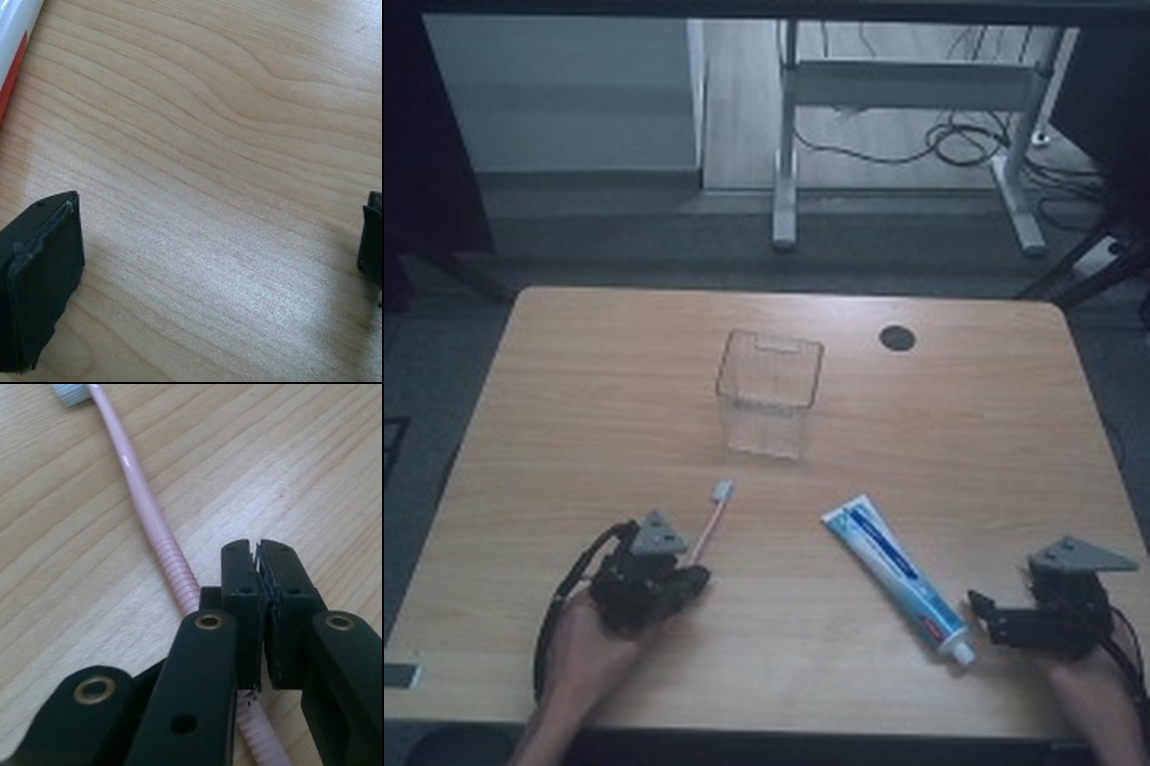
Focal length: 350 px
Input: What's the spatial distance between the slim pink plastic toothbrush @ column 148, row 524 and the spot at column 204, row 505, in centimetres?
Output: 2.2
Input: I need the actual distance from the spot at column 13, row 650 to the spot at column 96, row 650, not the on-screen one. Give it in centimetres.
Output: 2.4
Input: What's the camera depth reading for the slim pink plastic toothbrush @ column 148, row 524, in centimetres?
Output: 12.0
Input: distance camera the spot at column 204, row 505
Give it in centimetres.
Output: 12.8
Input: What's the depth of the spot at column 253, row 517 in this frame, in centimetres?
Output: 12.6
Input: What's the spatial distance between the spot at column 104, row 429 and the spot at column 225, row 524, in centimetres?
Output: 6.2
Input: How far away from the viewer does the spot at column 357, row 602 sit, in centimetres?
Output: 11.4
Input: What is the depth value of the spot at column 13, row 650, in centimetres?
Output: 10.8
